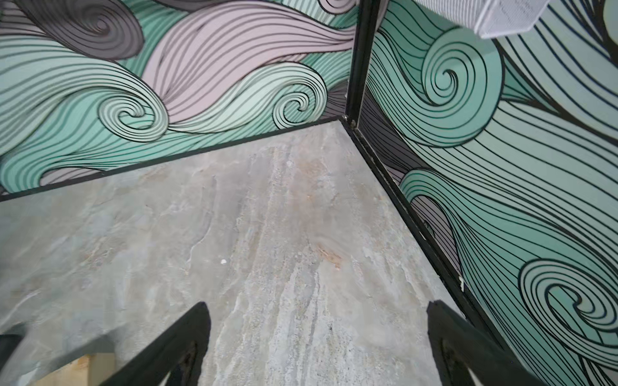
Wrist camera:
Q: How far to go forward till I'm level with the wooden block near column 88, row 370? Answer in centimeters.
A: 7.0
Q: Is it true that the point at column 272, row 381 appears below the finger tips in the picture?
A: yes
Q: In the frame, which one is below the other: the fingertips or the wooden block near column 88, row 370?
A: the wooden block near column 88, row 370
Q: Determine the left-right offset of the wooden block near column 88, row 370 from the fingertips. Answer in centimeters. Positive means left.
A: 25.6
